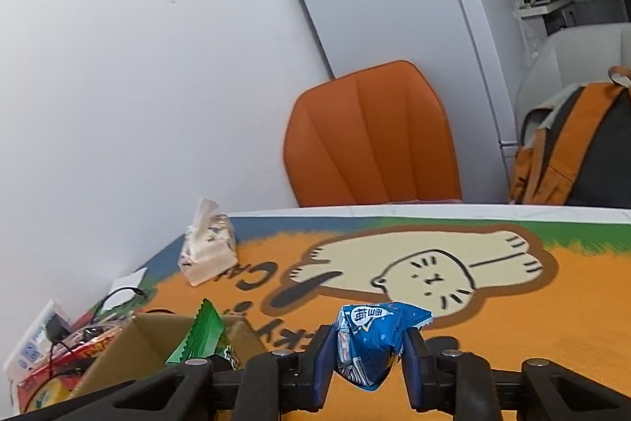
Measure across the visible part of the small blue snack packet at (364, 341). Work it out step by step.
Physical span ≈ 3.3 cm
Edge pixels: (339, 373), (396, 302)
Span in pixels = √((396 − 339)² + (373 − 302)²) = 91 px
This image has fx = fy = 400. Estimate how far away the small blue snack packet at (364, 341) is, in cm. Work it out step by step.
Distance from the camera = focal length × physical span ÷ span in pixels = 400 × 3.3 ÷ 91 = 14.5 cm
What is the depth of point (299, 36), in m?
1.111
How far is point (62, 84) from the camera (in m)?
0.615
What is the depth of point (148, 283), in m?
0.681
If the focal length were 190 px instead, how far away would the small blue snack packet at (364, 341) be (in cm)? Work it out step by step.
Distance from the camera = focal length × physical span ÷ span in pixels = 190 × 3.3 ÷ 91 = 6.9 cm
